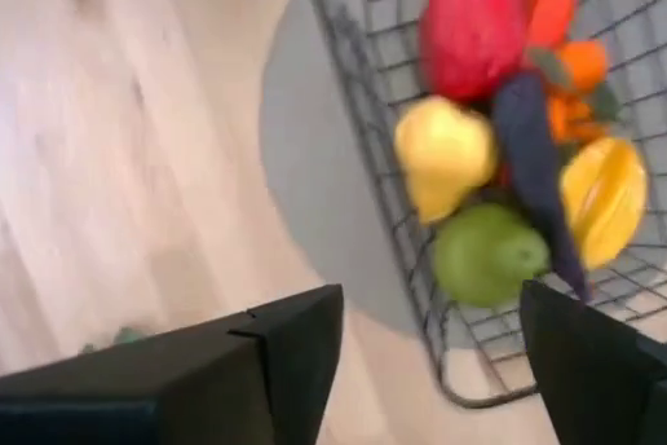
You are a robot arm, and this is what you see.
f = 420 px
If image x increased to the left instead, would the x of the yellow starfruit @ column 605, row 194 minus the x of the lemon @ column 446, row 148 be positive or negative?
(a) positive
(b) negative
b
If the yellow starfruit @ column 605, row 194 is dragged toward the red pepper @ column 472, row 38, which side of the yellow starfruit @ column 605, row 194 leads, left or right?
(a) left
(b) right
a
In a NumPy image array indexed as img[row, col] with row 0 at the top, is the row index of the purple eggplant @ column 535, row 148 larger than that of the red pepper @ column 472, row 38?
(a) no
(b) yes
b
